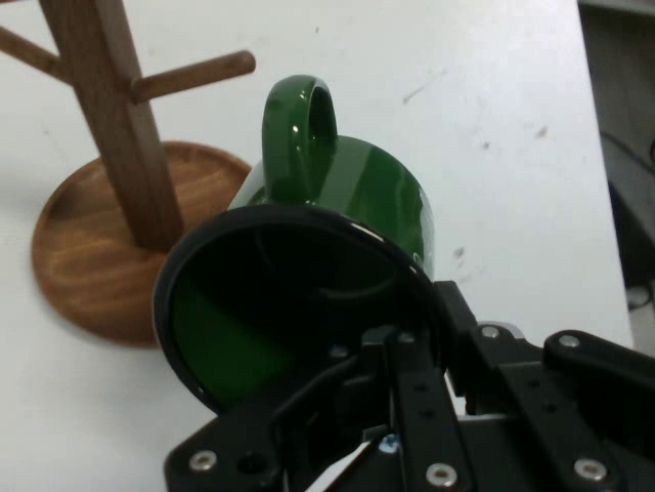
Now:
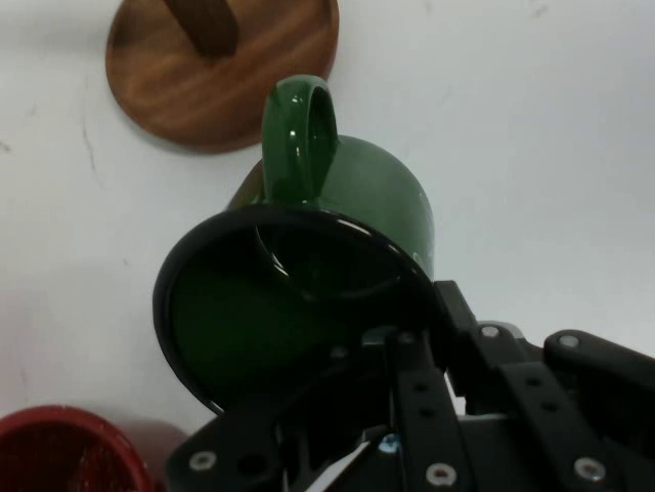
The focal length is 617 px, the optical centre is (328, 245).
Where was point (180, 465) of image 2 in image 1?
on the gripper
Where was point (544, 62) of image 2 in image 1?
hidden
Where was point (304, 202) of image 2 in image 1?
moved
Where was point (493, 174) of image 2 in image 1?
hidden
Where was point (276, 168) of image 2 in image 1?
moved
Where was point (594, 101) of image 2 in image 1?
hidden
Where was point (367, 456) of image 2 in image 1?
on the gripper
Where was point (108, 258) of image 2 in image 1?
out of view
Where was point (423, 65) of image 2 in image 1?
hidden
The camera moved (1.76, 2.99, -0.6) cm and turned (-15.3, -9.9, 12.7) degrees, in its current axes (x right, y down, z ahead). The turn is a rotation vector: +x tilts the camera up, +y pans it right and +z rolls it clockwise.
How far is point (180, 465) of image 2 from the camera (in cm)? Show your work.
Match in image 1: it moves with the camera, so can't triangulate
Estimated depth ≈ 10.7 cm
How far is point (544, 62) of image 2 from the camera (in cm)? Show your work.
Match in image 1: hidden, so can't triangulate
Estimated depth ≈ 37.3 cm
